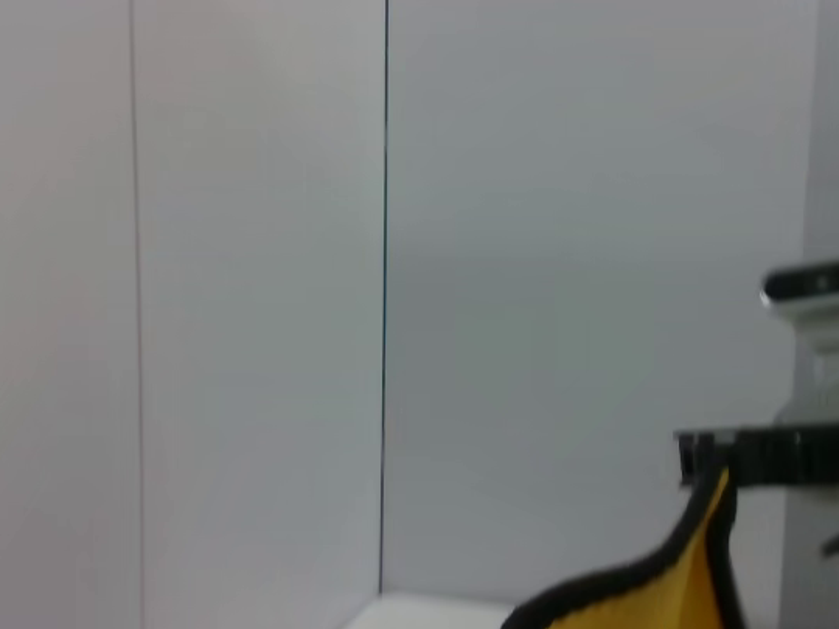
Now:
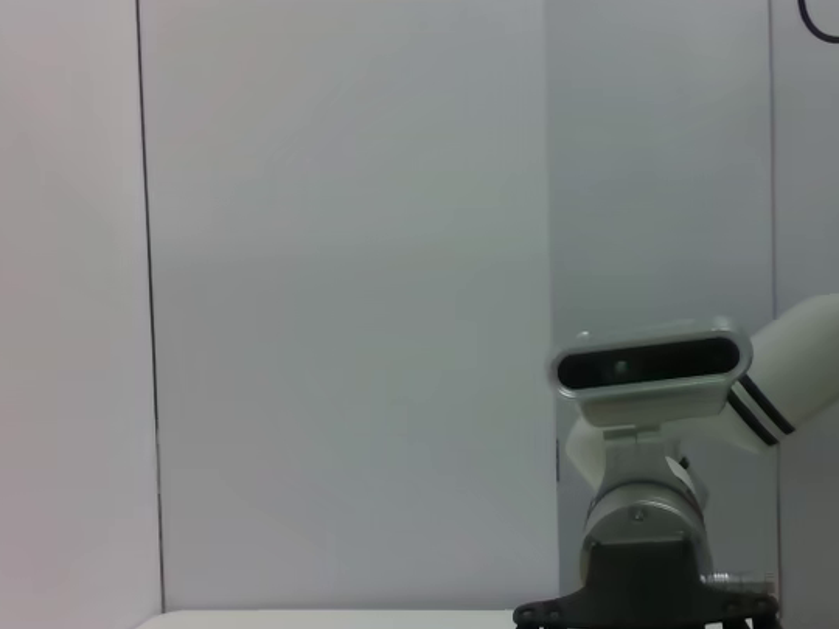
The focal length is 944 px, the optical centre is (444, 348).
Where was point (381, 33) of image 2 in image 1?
[635, 17]
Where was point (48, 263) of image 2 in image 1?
[305, 258]
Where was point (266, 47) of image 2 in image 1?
[512, 29]
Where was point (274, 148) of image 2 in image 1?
[512, 135]
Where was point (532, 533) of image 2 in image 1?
[751, 545]
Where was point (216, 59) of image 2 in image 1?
[461, 41]
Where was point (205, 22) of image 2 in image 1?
[452, 2]
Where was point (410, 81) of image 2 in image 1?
[662, 70]
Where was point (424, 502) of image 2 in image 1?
[640, 502]
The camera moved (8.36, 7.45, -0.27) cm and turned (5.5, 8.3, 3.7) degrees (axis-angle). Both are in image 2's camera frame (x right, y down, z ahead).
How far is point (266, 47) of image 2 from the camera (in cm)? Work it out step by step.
Same point in image 1: (512, 29)
Lens distortion: small
With the camera's turn undone = (512, 29) rotated by (-5.5, -8.3, -3.7) degrees = (358, 128)
Shift in x = 358 − 266 = 92 px
Pixels from centre = 358 − 444 = -86 px
Depth = (focal length × move right − pixels from centre × move ahead) / shift = (944 × 8.36 − (-86) × (-0.27)) / 92 = (7891.84 − 23.22) / 92 = 7868.62 / 92 = 85.5 cm
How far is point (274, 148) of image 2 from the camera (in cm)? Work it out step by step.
Same point in image 1: (512, 135)
Lens distortion: small
With the camera's turn undone = (512, 135) rotated by (-5.5, -8.3, -3.7) degrees = (364, 229)
Shift in x = 364 − 274 = 90 px
Pixels from centre = 364 − 444 = -80 px
Depth = (focal length × move right − pixels from centre × move ahead) / shift = (944 × 8.36 − (-80) × (-0.27)) / 90 = (7891.84 − 21.6) / 90 = 7870.24 / 90 = 87.4 cm
